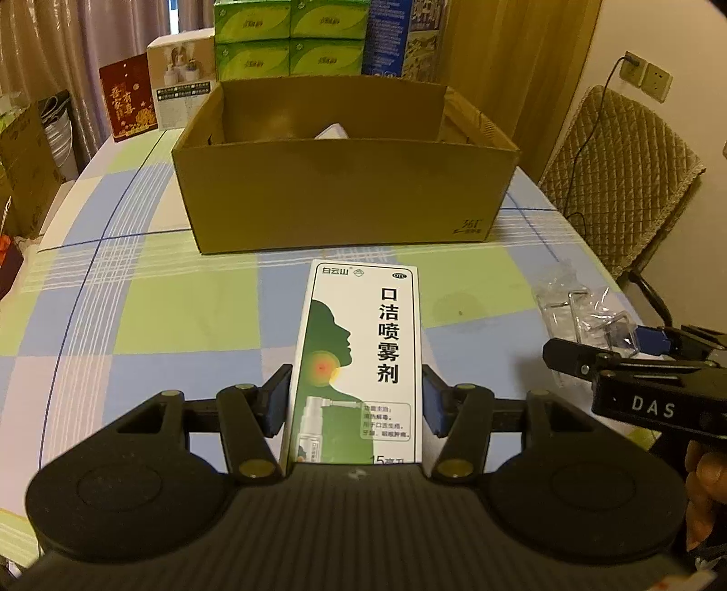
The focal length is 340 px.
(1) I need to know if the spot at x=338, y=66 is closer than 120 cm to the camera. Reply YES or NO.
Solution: YES
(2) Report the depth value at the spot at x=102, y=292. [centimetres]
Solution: around 28 cm
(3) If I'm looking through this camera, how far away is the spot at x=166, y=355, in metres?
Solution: around 0.25 m
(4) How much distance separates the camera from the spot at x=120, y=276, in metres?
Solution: around 0.30 m
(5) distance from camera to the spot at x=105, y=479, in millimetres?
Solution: around 44 mm
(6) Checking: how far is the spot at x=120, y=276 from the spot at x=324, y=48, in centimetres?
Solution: around 48 cm
